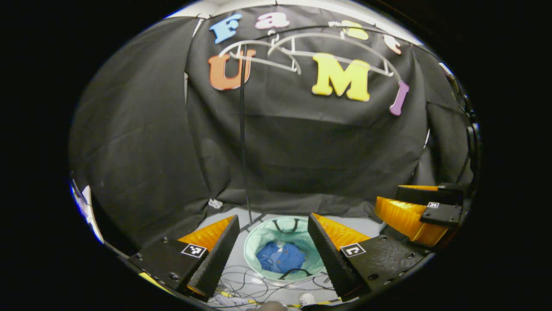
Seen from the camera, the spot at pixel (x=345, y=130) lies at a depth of 62.8 centimetres.
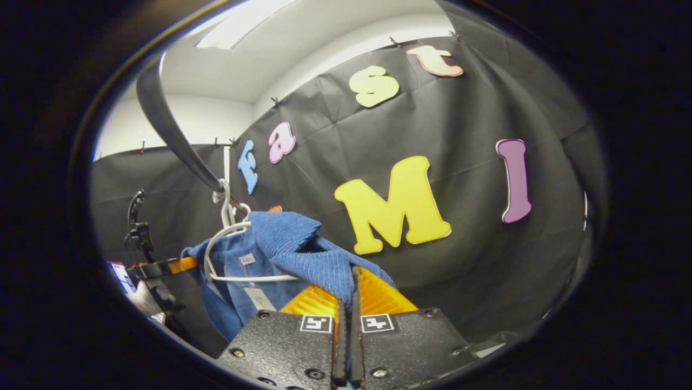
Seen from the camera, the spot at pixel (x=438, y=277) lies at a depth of 47.0 centimetres.
